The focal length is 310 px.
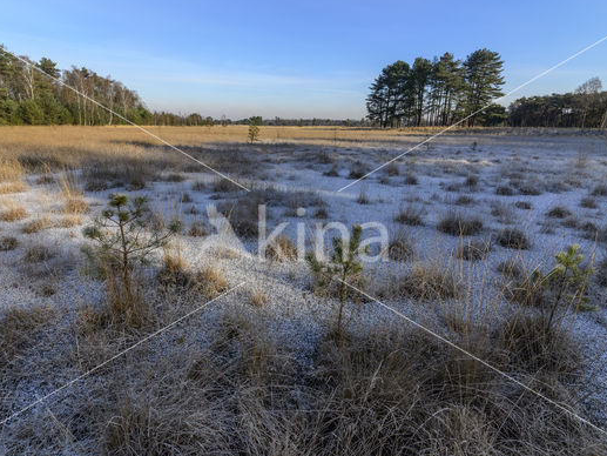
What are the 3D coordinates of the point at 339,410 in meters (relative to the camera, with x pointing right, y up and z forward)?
(0.17, -0.88, 1.48)

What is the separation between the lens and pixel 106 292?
2.39m

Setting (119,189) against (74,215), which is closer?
(74,215)

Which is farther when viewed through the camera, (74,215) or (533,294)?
(74,215)

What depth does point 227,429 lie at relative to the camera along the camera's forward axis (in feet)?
4.63

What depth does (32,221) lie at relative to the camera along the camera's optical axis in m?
4.19

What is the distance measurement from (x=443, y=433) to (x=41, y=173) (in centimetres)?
1025

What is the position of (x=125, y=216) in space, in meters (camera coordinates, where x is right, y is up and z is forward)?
(-1.22, 0.08, 2.07)

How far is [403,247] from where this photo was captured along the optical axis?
3.81m

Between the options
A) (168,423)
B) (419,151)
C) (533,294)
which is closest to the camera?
(168,423)

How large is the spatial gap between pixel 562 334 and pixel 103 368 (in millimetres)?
2840

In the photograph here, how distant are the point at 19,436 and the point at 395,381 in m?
1.76

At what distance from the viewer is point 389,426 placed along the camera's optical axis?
1.43 meters

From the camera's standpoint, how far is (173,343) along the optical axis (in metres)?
1.99

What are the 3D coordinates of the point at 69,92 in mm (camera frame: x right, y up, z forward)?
(-33395, 19330, 43542)

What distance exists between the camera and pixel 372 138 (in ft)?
88.0

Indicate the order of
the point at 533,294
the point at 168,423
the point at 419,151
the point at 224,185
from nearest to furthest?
the point at 168,423 → the point at 533,294 → the point at 224,185 → the point at 419,151

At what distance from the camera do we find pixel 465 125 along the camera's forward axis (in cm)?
3531

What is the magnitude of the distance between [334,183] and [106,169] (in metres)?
6.03

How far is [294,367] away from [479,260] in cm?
271

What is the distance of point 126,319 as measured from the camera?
2.12m

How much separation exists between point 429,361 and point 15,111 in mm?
42355

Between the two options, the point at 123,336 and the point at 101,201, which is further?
the point at 101,201
